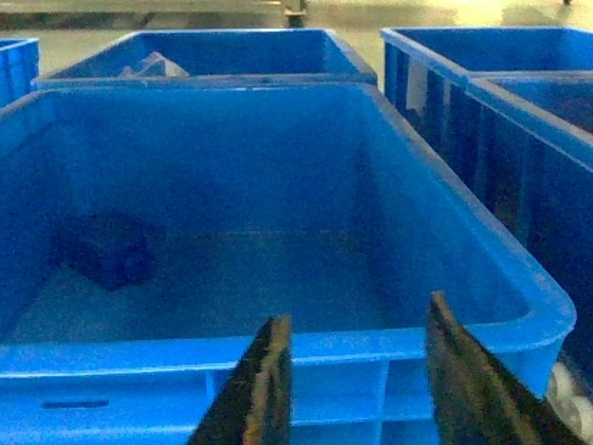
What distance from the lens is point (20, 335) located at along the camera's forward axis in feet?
1.484

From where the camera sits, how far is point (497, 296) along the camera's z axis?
224 millimetres

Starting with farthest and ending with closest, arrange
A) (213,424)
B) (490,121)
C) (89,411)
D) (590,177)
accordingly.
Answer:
(490,121) > (590,177) > (89,411) > (213,424)

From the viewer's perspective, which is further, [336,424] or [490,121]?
[490,121]

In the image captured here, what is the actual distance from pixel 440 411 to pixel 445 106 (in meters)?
0.603

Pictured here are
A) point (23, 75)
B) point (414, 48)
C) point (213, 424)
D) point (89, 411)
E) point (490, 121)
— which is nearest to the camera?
point (213, 424)

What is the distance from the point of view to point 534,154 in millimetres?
438

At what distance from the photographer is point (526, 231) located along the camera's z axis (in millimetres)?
463

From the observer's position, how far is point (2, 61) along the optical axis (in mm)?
853

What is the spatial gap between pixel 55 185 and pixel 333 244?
269 millimetres

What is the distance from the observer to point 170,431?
168 mm

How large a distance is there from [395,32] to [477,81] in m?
0.445

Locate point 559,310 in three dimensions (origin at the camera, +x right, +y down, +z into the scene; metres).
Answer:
(0.086, 0.029, 0.189)

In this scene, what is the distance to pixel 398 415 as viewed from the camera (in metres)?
0.181

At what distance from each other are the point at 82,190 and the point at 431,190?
393 mm

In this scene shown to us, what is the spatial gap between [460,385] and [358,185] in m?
0.476

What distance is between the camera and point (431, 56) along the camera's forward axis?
2.298 feet

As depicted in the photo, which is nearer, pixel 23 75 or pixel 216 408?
pixel 216 408

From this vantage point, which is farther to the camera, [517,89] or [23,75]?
[23,75]

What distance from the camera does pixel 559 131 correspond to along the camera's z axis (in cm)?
38.6

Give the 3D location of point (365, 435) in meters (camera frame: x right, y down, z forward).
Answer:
(0.022, 0.069, 0.190)

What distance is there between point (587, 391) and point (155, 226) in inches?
16.37

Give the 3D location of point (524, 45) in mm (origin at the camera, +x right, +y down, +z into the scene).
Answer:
(402, -314, 1007)
